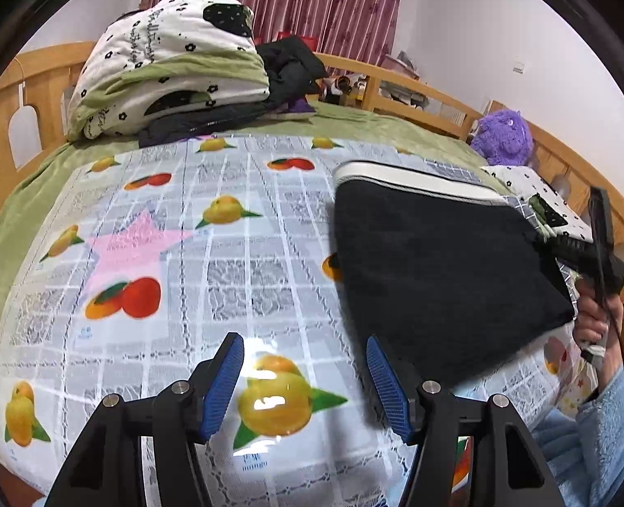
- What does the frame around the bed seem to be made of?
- It seems to be made of light-coloured wood.
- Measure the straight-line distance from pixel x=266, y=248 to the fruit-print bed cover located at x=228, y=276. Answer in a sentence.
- That's roughly 56 mm.
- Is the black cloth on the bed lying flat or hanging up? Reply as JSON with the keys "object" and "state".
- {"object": "black cloth", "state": "lying flat"}
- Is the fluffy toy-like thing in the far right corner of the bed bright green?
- No, it's purple.
